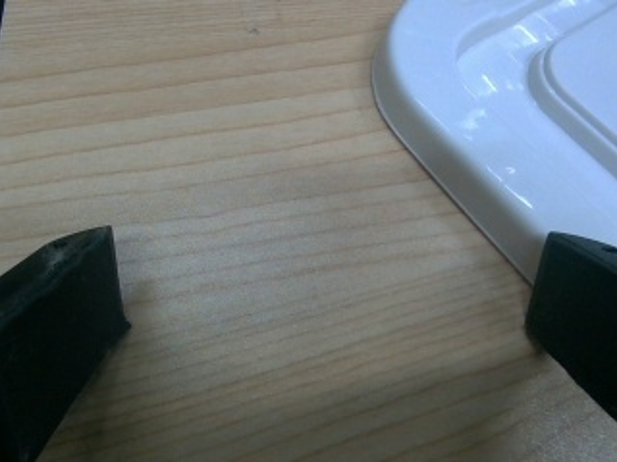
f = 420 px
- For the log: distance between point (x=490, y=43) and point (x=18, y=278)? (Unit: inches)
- approximately 5.4 in
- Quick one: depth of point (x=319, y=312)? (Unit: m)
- approximately 0.100 m
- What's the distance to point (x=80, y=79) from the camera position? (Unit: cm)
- approximately 12.6 cm
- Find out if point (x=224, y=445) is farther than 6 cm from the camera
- yes
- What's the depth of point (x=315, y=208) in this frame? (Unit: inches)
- approximately 4.4 in
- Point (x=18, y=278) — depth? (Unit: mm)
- approximately 66 mm
